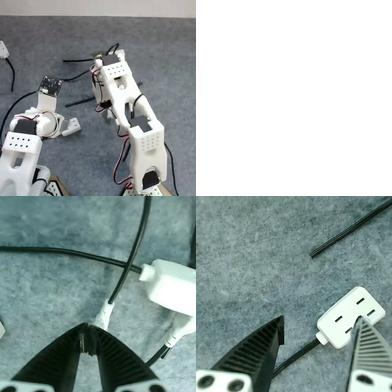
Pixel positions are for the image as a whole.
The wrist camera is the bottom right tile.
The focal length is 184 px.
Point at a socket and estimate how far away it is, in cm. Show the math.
Pixel: (347, 316)
Opposite edges: (320, 342), (373, 298)
Span in the image = √((373 - 320)² + (342 - 298)²) = 69 px
Actual span ≈ 5.5 cm
Distance = focal length · actual span / span in the image = 184 · 5.5 / 69 = 14.7 cm
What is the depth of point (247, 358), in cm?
9.0
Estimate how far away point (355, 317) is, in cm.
14.1
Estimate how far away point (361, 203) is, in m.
0.161
